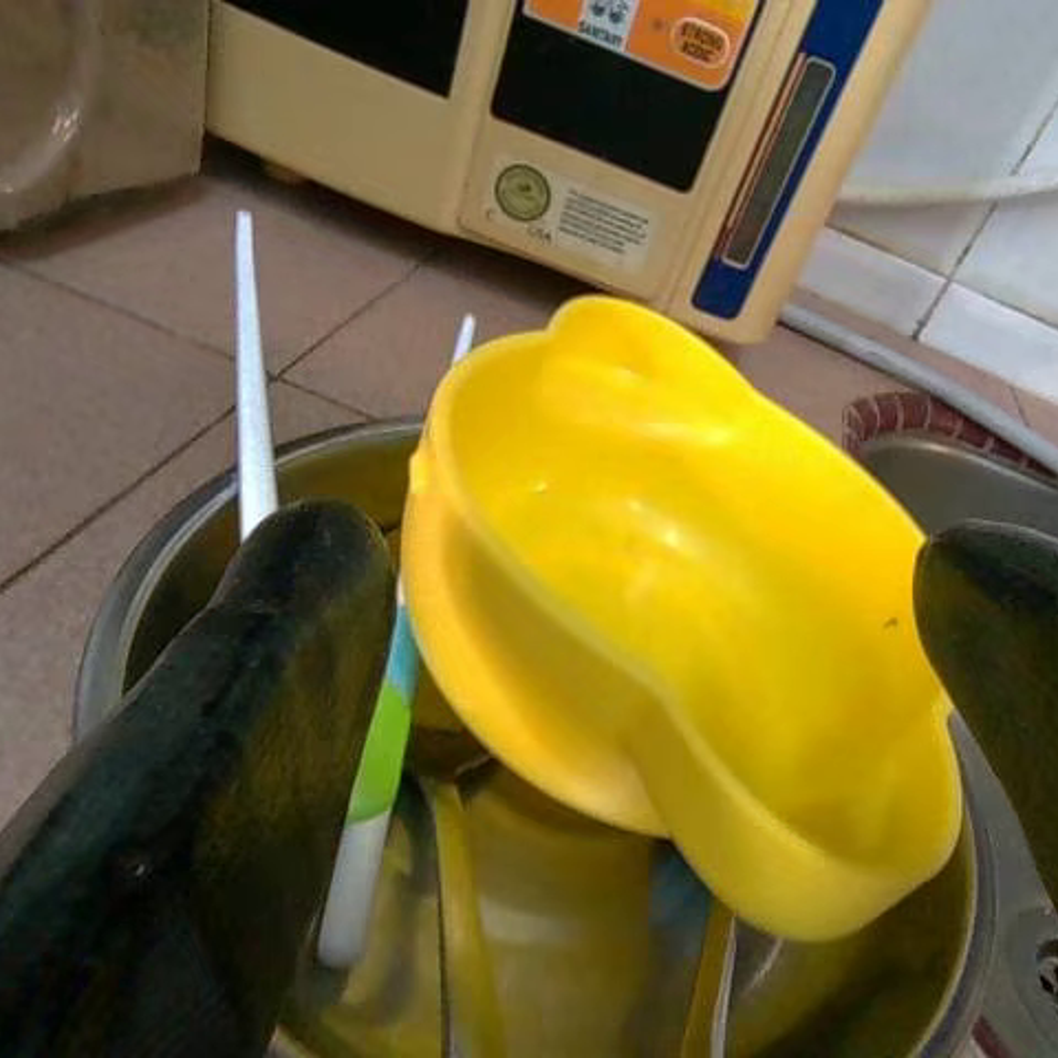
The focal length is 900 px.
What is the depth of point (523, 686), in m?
0.136
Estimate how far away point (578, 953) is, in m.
0.148
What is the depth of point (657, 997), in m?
0.146
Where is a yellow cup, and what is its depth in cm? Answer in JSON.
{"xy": [660, 583], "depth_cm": 19.4}
